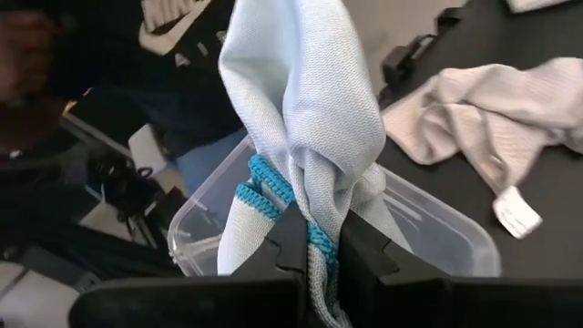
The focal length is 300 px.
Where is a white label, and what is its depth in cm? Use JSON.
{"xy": [519, 218], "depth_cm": 32.5}
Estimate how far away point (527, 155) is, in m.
0.345
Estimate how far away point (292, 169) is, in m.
0.094
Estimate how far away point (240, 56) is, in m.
0.107
